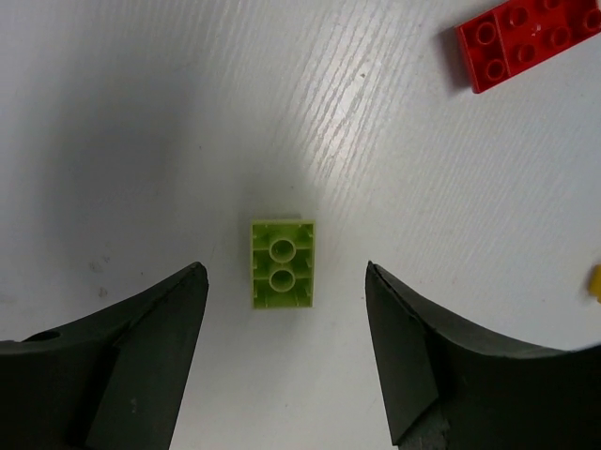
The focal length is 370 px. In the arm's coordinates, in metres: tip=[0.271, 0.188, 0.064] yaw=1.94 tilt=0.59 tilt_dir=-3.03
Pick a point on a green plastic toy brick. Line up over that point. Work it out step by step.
Green plastic toy brick: pixel (283, 246)
Spot straight below the gripper: (277, 245)
Error right in the image ≈ 0.003 m
Error up in the image ≈ -0.002 m
Image right, in the arm's axes = (cos(yaw), sin(yaw)) = (cos(1.94), sin(1.94)) = (-0.361, 0.933)
Image up, in the arm's axes = (-sin(yaw), cos(yaw)) = (-0.933, -0.361)
Move = error right · image right + error up · image up = 0.003 · (-0.361, 0.933) + (-0.002) · (-0.933, -0.361) = (0.001, 0.004) m
Target = tip + move = (0.271, 0.188) + (0.001, 0.004) = (0.272, 0.192) m
Distance to move = √(0.001² + 0.004²) = 0.004 m
Lined up before the move (within 0.02 m)? 0.004 < 0.02, so yes
